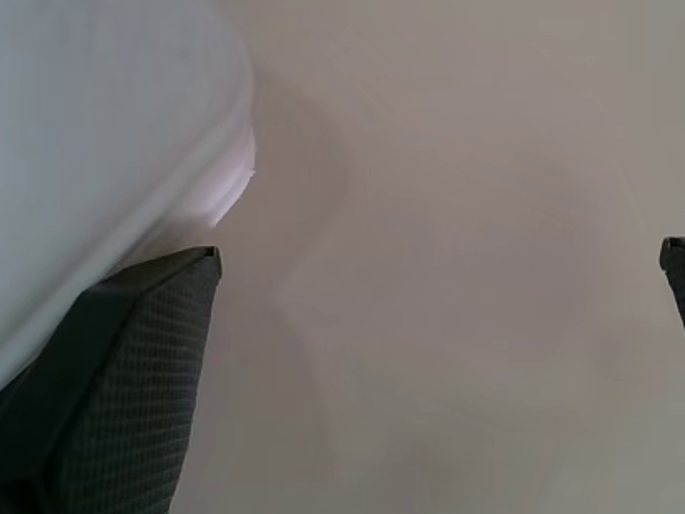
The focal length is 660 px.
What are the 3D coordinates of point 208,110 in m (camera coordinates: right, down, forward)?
(-0.019, -0.021, 0.092)

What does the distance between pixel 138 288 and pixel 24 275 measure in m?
0.015

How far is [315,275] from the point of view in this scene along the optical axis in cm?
11.8

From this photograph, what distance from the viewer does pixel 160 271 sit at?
77 millimetres

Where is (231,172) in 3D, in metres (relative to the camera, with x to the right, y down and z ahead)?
(-0.018, -0.014, 0.108)

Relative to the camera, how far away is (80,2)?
9.2 centimetres

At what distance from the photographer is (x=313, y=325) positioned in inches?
4.51

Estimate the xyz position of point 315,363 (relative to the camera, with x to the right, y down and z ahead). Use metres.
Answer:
(-0.004, 0.018, 0.112)

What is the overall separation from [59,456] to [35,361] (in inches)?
0.49

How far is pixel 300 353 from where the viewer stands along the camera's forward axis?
0.368 feet

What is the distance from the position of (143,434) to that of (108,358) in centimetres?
1.1

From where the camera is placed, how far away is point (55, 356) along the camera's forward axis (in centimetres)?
6.7

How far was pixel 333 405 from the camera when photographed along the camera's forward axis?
0.109 metres

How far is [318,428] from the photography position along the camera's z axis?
106mm

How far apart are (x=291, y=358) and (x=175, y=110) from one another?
4.5 centimetres

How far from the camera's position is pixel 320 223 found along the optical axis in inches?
4.74
